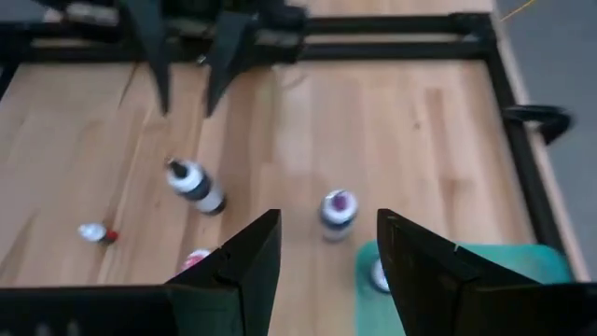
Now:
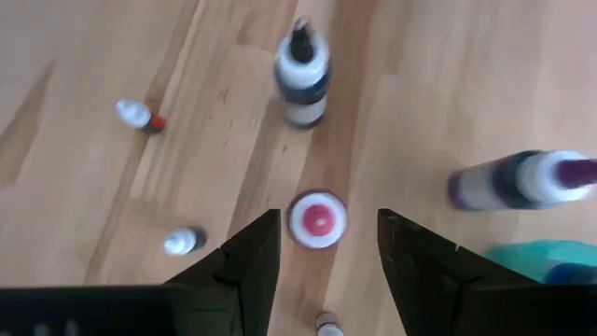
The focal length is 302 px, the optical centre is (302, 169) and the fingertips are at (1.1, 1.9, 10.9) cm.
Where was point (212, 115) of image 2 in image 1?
[150, 220]
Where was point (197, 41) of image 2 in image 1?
[135, 177]
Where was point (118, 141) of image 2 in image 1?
[83, 254]
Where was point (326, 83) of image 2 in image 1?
[207, 183]
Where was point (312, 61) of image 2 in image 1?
[188, 175]
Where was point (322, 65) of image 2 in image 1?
[196, 175]
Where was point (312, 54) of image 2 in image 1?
[186, 172]
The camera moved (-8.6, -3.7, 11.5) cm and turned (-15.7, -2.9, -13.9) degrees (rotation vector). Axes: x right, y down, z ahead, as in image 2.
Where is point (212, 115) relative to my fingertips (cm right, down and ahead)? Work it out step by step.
In image 1: (150, 220)
Lens distortion: small
Corrected for the turn = (150, 220) rotated by (15.7, 2.9, 13.9) degrees = (170, 102)
Disparity in x = 170 - 212 = -42 px
Pixels from centre = 170 - 302 = -132 px
Depth = (focal length × move right - pixels from centre × move ahead) / disparity = (302 × (-8.6) - (-132) × 11.5) / (-42) = (-2597.2 - (-1518)) / (-42) = -1079.2 / (-42) = 25.7 cm
Right of the camera = (x - centre x) × depth / focal length = (212 - 302) × 25.7 / 302 = -7.7 cm
Down from the camera = (y - centre y) × depth / focal length = (115 - 169) × 25.7 / 302 = -4.6 cm
From the fingertips = (right, down, depth) - fingertips = (-7.7, -4.6, 25.7) - (1.1, 1.9, 10.9) = (-8.8, -6.5, 14.8) cm
Is that point where the fingertips would close? no
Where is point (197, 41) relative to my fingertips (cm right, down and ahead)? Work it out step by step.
In image 1: (135, 177)
Lens distortion: small
Corrected for the turn = (135, 177) rotated by (15.7, 2.9, 13.9) degrees = (160, 54)
Disparity in x = 160 - 197 = -37 px
Pixels from centre = 160 - 302 = -142 px
Depth = (focal length × move right - pixels from centre × move ahead) / disparity = (302 × (-8.6) - (-142) × 11.5) / (-37) = (-2597.2 - (-1633)) / (-37) = -964.2 / (-37) = 26.1 cm
Right of the camera = (x - centre x) × depth / focal length = (197 - 302) × 26.1 / 302 = -9.1 cm
Down from the camera = (y - centre y) × depth / focal length = (41 - 169) × 26.1 / 302 = -11.1 cm
From the fingertips = (right, down, depth) - fingertips = (-9.1, -11.1, 26.1) - (1.1, 1.9, 10.9) = (-10.2, -13.0, 15.2) cm
Is that point where the fingertips would close? no
